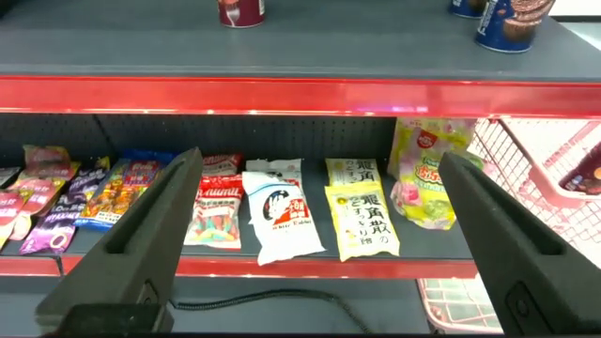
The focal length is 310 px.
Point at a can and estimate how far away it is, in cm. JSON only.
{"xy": [249, 18], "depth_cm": 40.7}
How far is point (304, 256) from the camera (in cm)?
59.3
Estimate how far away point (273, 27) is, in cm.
41.6
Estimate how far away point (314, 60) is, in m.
0.339
